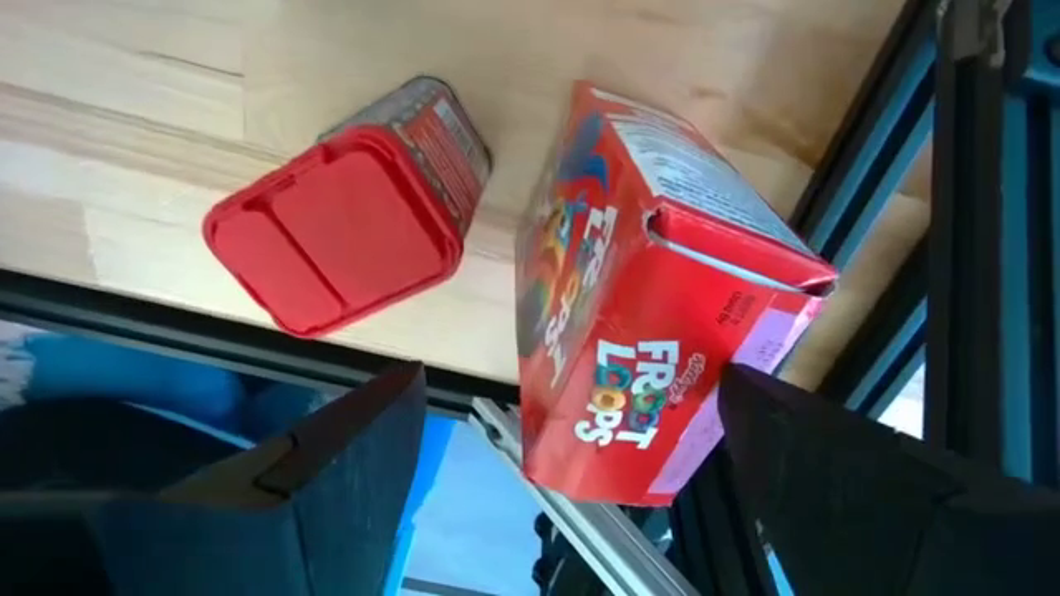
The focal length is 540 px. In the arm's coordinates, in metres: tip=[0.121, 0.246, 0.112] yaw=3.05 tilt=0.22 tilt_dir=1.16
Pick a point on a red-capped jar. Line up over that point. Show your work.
Red-capped jar: pixel (337, 237)
Going straight down, the gripper lands at: (578, 387)
Offset right in the picture ≈ -0.063 m
Offset up in the picture ≈ 0.011 m
Picture right, in the arm's axes = (cos(yaw), sin(yaw)) = (cos(3.05), sin(3.05)) = (-0.996, 0.091)
Picture up, in the arm's axes = (-sin(yaw), cos(yaw)) = (-0.091, -0.996)
Move = offset right × picture right + offset up × picture up = -0.063 × (-0.996, 0.091) + 0.011 × (-0.091, -0.996) = (0.062, -0.017) m
New position = tip + move = (0.121, 0.246) + (0.062, -0.017) = (0.183, 0.229) m
Length of the move = √(0.062² + (-0.017)²) = 0.064 m
Lined up before the move (within 0.02 m)? 0.064 ≥ 0.02, so no
